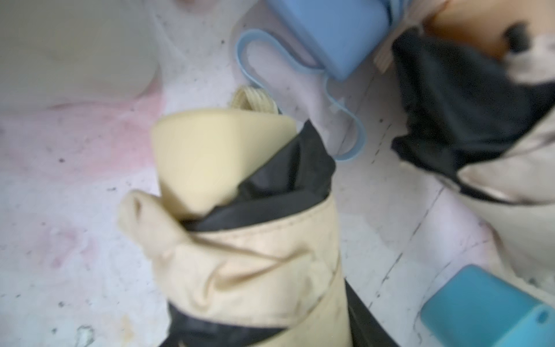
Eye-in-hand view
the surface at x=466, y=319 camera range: 103 millimetres
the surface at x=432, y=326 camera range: 113 millimetres
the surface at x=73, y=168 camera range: 86 millimetres
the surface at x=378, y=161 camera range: 104 millimetres
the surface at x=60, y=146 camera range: 84 millimetres
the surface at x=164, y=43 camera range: 84 millimetres
